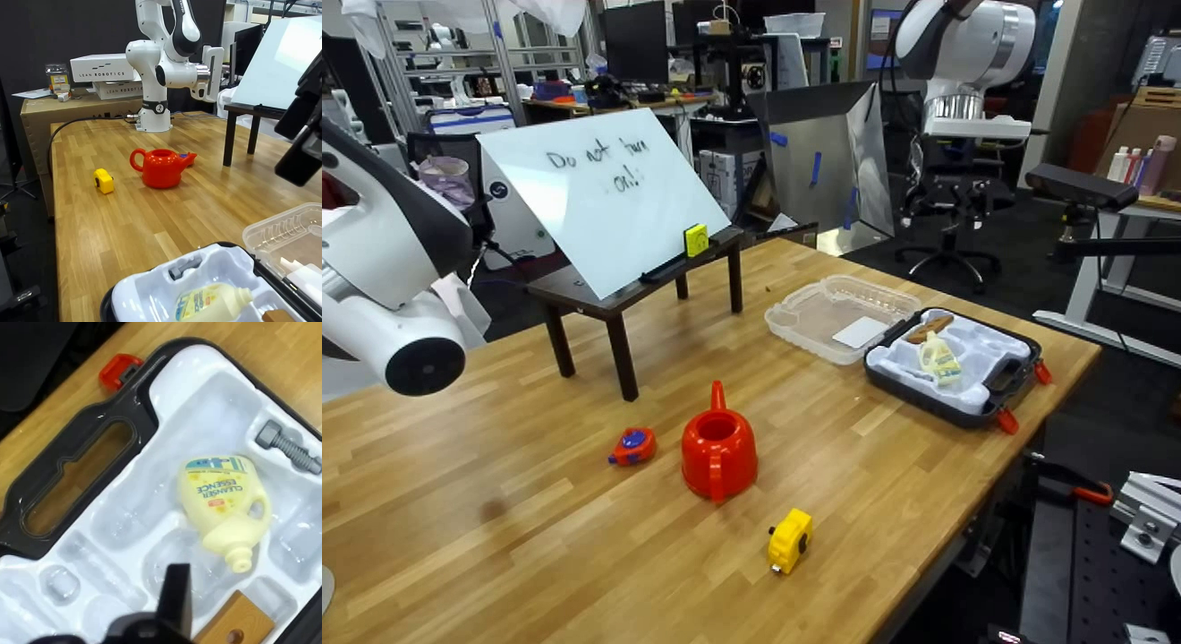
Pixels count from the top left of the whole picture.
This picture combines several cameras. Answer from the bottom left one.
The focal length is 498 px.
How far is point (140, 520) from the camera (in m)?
0.357
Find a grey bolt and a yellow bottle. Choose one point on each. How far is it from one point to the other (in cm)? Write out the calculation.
Grey bolt: pixel (289, 448), depth ≈ 36.9 cm
Yellow bottle: pixel (225, 508), depth ≈ 32.6 cm
Offset across the image ≈ 6.5 cm
Depth offset = 36.9 - 32.6 = 4.3 cm
Total distance = sqrt(offset across the image^2 + depth offset^2) = sqrt(6.5^2 + 4.3^2) = 7.8 cm
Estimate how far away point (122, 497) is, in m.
0.352
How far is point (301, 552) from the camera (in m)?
0.373
